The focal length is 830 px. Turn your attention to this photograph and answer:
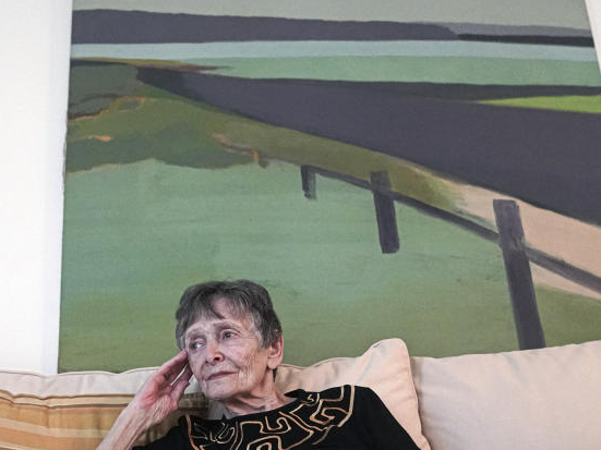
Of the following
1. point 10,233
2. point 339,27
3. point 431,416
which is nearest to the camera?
point 431,416

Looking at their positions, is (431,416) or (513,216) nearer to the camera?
(431,416)

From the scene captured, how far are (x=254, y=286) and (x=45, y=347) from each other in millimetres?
676

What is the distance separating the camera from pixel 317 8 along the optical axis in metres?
2.66

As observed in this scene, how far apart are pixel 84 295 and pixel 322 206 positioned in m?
0.72

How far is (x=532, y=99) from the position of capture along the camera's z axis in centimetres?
267

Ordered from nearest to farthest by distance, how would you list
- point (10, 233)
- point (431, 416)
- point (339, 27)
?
point (431, 416)
point (10, 233)
point (339, 27)

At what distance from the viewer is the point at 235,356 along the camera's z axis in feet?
5.49

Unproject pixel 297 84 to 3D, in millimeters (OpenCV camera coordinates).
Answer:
(-13, -424, 2533)

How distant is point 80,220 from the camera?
7.38 ft

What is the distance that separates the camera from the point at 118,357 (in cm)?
211

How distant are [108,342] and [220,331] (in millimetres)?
542

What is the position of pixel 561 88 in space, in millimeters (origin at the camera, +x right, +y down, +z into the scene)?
(806, -422, 2699)

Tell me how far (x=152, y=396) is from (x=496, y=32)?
1.72 m

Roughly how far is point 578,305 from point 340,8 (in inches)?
45.4

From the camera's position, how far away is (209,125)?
7.97 feet

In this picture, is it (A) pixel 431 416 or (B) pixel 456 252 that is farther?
(B) pixel 456 252

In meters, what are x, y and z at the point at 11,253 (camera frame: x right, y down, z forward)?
(-0.80, 0.08, 2.21)

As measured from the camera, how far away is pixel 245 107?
2.47 meters

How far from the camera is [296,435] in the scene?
1.53 meters

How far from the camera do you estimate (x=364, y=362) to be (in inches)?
73.6

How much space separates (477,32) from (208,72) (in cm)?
87

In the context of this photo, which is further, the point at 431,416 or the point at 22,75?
the point at 22,75
